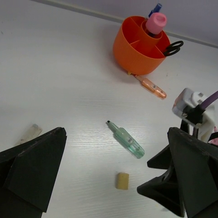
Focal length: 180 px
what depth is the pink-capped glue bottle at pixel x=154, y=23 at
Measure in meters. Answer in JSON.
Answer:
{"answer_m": 0.406}
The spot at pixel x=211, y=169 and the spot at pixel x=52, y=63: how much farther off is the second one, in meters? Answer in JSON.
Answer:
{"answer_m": 0.369}
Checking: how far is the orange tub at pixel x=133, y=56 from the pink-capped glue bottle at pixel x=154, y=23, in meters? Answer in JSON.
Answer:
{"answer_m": 0.090}
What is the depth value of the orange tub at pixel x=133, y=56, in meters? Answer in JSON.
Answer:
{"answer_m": 0.437}
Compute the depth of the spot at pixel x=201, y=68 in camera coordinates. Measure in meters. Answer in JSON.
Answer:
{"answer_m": 0.645}
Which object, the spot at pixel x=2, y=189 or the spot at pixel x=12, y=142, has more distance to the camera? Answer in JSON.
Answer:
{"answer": "spot at pixel x=12, y=142"}
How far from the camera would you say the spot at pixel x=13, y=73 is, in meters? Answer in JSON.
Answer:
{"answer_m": 0.400}
